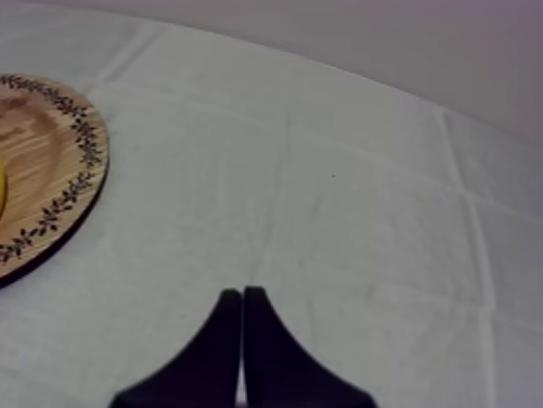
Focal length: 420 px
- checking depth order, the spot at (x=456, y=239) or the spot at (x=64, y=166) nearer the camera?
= spot at (x=64, y=166)
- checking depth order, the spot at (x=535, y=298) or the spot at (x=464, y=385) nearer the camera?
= spot at (x=464, y=385)
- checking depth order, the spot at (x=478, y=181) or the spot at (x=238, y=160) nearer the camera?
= spot at (x=238, y=160)
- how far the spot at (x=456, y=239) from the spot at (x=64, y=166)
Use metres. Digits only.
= 0.389
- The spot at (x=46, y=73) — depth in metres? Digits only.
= 0.442
